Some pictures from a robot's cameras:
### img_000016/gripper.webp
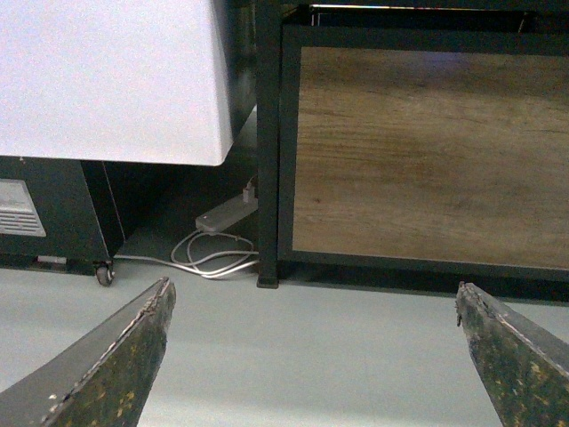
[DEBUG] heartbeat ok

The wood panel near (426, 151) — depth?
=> 61.1 cm
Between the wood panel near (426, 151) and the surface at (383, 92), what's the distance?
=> 13.1 cm
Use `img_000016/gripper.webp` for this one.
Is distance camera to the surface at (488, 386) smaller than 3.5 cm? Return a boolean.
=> false
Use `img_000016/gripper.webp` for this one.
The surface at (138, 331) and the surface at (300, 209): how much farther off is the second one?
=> 62.6 cm
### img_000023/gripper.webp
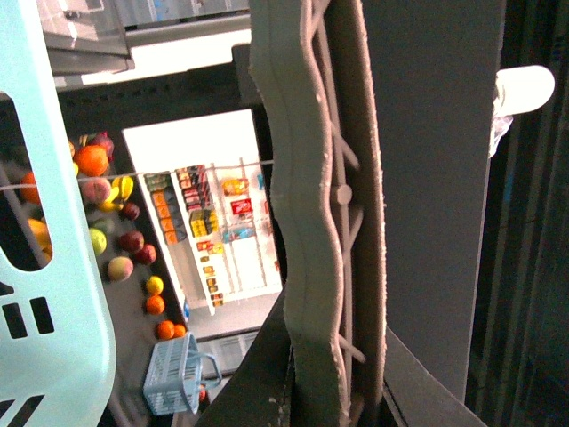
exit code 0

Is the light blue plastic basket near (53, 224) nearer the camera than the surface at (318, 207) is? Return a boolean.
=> false
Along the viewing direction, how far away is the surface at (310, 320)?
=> 6.4 cm
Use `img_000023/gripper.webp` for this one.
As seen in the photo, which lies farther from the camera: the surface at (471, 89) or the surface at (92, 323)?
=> the surface at (92, 323)
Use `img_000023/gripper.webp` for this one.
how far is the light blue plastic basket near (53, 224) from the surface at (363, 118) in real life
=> 21.4 cm
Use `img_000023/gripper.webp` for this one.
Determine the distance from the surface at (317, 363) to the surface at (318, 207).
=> 2.9 cm
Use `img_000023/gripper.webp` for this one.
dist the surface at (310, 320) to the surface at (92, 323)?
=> 21.2 cm
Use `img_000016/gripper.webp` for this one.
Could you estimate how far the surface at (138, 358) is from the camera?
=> 7.9 cm
